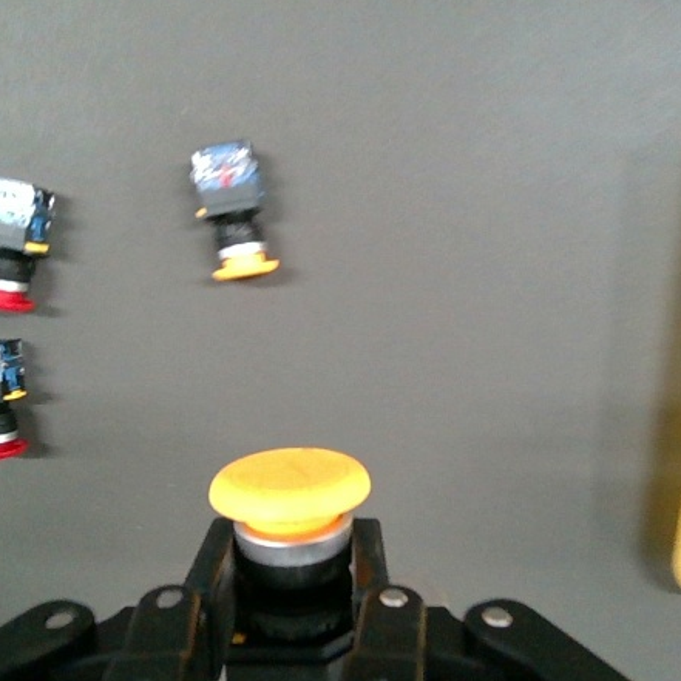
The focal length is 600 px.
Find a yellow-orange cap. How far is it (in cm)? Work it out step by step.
Location: (292, 491)
Edge pixels: (209, 493), (368, 493)
Size in pixels = 368 − 209 = 159 px
Actual size ≈ 3.7 cm
Depth = focal length × actual size / size in pixels = 600 × 3.7 / 159 = 14.0 cm
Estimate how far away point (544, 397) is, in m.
0.400
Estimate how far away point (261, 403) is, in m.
0.401
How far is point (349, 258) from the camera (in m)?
0.382
